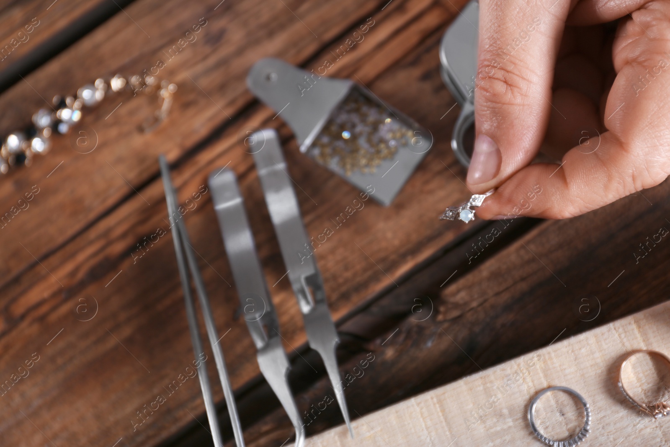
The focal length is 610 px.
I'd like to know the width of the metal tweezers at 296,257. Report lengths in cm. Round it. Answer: 1 centimeter
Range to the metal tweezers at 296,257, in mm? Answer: 223 millimeters
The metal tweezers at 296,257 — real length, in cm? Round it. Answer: 12 centimeters
